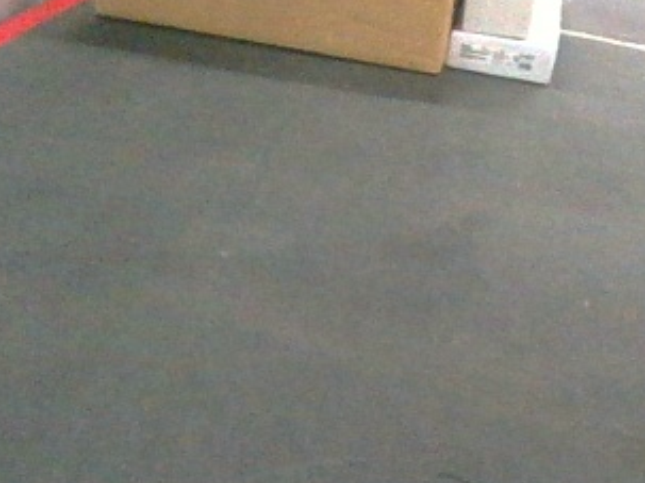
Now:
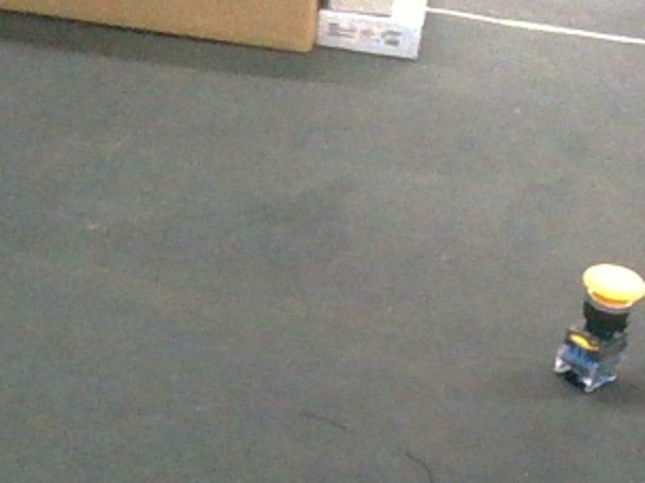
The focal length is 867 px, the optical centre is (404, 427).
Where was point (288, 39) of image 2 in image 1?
[420, 59]
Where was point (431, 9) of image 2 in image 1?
[564, 32]
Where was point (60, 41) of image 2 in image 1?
[194, 55]
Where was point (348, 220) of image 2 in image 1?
[483, 257]
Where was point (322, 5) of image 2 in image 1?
[455, 25]
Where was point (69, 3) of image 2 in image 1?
[204, 17]
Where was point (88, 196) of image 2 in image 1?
[220, 220]
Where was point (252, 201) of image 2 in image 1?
[385, 232]
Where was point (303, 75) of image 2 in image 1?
[435, 98]
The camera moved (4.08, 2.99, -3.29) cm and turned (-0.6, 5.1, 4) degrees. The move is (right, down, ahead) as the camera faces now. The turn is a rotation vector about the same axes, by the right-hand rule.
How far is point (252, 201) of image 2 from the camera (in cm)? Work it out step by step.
Same point in image 1: (385, 232)
Lens distortion: small
Without the rotation = (385, 232) rotated by (0.6, -5.1, -4) degrees = (293, 226)
Parallax in x = 293 - 252 = 41 px
Pixels from centre = 293 - 404 = -111 px
Depth = (focal length * move right - pixels from centre * move ahead) / parallax = (867 * 4.08 - (-111) * (-3.29)) / 41 = (3537.36 - 365.19) / 41 = 3172.17 / 41 = 77.4 cm
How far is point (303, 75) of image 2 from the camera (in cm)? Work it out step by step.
Same point in image 1: (435, 98)
Lens distortion: small
Without the rotation = (435, 98) rotated by (0.6, -5.1, -4) degrees = (334, 88)
Parallax in x = 334 - 303 = 31 px
Pixels from centre = 334 - 404 = -70 px
Depth = (focal length * move right - pixels from centre * move ahead) / parallax = (867 * 4.08 - (-70) * (-3.29)) / 31 = (3537.36 - 230.3) / 31 = 3307.06 / 31 = 106.7 cm
